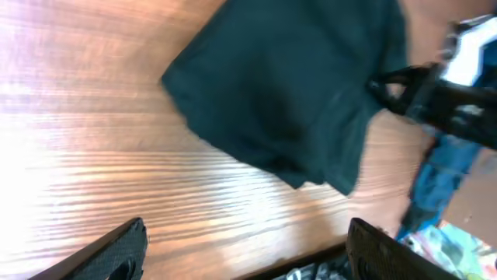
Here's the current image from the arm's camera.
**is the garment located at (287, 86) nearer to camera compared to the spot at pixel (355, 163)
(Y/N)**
Y

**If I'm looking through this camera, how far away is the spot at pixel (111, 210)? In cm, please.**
Approx. 25.3 centimeters

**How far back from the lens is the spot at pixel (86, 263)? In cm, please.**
Approx. 6.2 centimeters

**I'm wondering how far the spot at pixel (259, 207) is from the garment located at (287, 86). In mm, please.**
Approx. 173 millimeters

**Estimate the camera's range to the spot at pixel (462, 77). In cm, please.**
Approx. 30.1 centimeters

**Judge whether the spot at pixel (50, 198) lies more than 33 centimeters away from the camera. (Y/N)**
N

